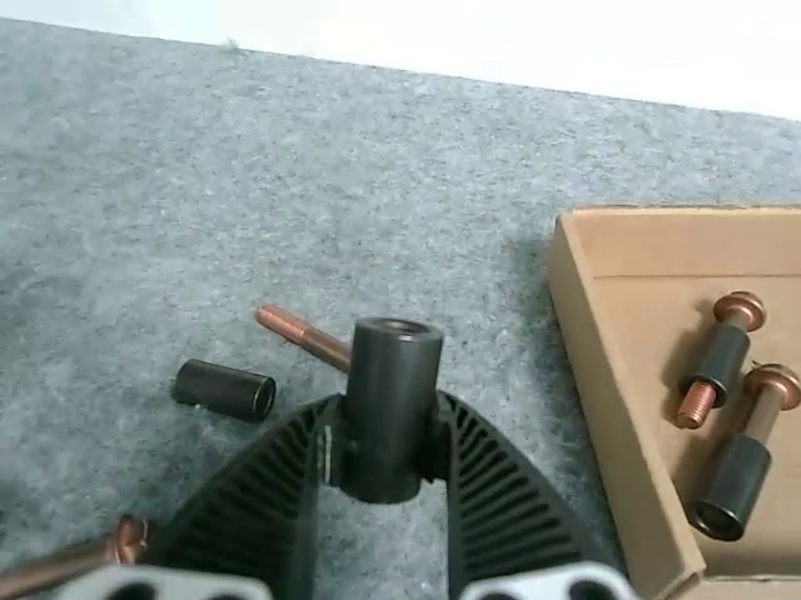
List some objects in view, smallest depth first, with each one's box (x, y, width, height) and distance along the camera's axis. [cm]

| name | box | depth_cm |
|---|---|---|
| copper bolt | [0, 515, 149, 85] | 17.1 |
| copper bolt | [742, 364, 59, 80] | 21.7 |
| copper bolt | [257, 304, 93, 68] | 23.2 |
| copper bolt | [676, 291, 91, 138] | 24.3 |
| cardboard box | [548, 208, 253, 392] | 26.8 |

